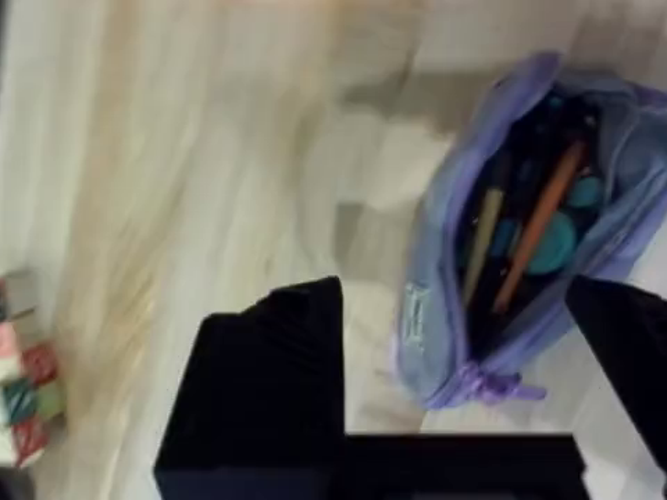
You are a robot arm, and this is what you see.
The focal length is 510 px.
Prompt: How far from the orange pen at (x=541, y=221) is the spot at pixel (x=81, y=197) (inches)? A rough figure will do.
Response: Around 14 inches.

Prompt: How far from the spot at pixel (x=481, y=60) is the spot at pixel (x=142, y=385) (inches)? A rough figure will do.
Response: Around 14 inches.

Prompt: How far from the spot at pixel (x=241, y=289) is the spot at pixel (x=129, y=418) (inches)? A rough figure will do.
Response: Around 6 inches.

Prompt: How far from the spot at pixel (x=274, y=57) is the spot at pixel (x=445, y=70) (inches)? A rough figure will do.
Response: Around 5 inches.

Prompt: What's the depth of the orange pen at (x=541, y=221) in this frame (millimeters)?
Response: Its depth is about 289 millimeters.

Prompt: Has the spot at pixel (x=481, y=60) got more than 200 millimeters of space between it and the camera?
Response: Yep.

